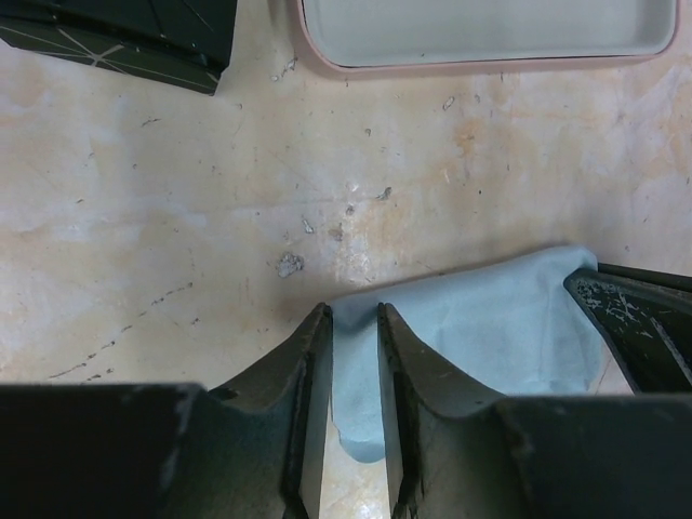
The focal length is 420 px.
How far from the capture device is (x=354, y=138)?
0.148 metres

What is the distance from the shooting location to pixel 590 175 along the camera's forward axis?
0.617 feet

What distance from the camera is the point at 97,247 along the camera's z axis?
0.411 feet

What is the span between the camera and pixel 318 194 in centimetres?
14.6

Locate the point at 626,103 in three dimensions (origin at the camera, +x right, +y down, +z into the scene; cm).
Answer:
(12.5, -7.1, 18.9)

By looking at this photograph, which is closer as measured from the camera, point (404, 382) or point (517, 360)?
point (404, 382)

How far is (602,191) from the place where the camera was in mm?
192

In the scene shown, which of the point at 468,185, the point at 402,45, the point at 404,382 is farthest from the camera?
the point at 468,185

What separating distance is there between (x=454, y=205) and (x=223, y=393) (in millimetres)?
120

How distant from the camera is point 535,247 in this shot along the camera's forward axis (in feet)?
0.599

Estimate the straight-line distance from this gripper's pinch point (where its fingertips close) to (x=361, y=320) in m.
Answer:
0.008

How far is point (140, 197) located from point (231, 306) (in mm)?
44

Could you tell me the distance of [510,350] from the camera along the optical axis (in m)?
0.181

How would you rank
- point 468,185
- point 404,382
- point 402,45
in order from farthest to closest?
point 468,185 > point 402,45 > point 404,382

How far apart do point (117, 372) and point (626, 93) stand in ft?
0.768

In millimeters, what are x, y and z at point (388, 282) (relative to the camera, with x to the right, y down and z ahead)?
(14, 9, 160)

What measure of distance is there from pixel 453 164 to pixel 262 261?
8.1cm

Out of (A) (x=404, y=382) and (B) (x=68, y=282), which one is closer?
(A) (x=404, y=382)

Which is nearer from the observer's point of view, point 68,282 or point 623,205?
point 68,282

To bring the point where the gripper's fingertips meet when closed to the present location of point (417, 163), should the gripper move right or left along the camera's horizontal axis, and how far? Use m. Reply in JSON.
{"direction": "right", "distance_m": 0.024}

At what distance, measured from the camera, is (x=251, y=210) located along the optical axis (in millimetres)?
139

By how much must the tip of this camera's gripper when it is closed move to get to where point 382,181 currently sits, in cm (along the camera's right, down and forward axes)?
(1.0, -4.8, 0.5)

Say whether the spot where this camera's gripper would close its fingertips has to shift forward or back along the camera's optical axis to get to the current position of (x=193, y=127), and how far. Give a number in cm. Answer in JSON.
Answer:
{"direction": "back", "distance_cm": 2.0}

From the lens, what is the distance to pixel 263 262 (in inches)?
5.63

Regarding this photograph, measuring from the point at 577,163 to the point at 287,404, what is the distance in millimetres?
173

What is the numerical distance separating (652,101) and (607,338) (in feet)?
0.375

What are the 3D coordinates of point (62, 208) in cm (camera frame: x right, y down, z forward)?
(-8.4, -1.5, 12.1)
